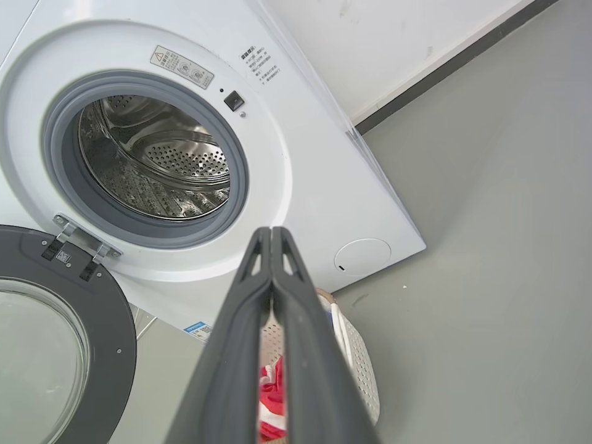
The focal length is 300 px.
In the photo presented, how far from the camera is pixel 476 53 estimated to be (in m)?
0.965

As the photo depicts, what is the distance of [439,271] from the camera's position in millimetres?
625

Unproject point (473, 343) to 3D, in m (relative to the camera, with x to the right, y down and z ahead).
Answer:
(0.283, 0.195, 0.513)

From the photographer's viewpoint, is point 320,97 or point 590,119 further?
point 590,119

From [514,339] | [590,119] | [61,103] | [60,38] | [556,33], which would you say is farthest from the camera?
[556,33]

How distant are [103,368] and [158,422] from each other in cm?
43.4

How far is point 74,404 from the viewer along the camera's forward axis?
1.583 ft

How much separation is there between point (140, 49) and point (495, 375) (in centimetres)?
67.8

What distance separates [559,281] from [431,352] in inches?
8.76

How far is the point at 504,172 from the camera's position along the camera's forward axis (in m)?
0.673

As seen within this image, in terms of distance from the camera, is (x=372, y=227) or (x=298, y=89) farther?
(x=372, y=227)

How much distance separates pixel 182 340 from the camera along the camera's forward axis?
1.017 metres

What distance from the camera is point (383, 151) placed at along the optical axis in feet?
3.203

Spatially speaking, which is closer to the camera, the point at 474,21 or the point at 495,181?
the point at 495,181

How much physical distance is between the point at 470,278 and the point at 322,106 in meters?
0.412

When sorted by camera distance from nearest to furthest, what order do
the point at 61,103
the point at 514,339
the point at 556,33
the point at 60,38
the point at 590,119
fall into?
the point at 60,38
the point at 61,103
the point at 514,339
the point at 590,119
the point at 556,33

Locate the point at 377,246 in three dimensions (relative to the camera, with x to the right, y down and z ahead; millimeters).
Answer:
(156, 48, 618)

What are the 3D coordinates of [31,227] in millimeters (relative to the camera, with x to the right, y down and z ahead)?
(-503, 11, 523)

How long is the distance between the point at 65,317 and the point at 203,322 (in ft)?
1.050

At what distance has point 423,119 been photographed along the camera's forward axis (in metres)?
0.952

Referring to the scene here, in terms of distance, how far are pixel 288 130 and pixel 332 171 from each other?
102 mm

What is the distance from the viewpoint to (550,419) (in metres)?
0.406

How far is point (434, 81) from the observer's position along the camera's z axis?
1.009m
